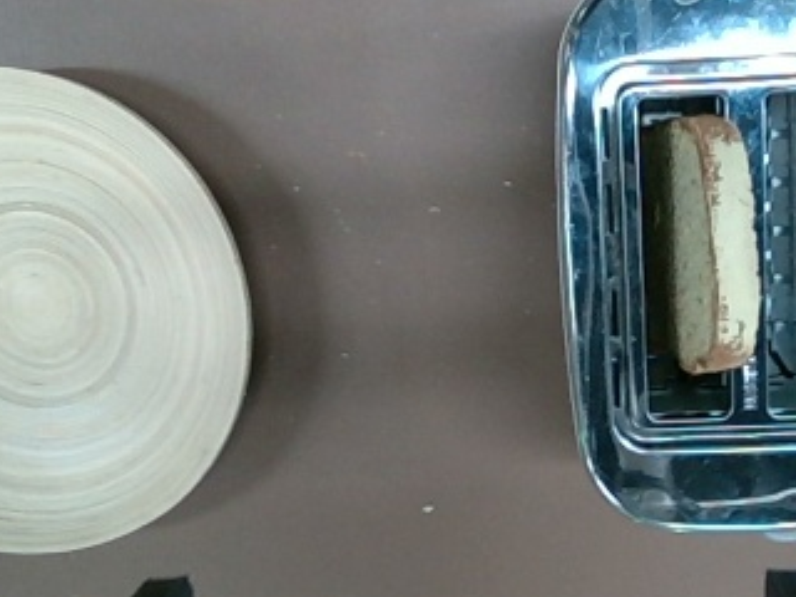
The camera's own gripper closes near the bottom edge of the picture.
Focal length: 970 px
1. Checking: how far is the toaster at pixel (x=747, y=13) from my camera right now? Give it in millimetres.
381 millimetres
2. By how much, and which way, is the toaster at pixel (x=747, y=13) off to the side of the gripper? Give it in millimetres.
93 millimetres right
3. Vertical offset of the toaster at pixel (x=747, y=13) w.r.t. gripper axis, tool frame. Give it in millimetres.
123 millimetres up
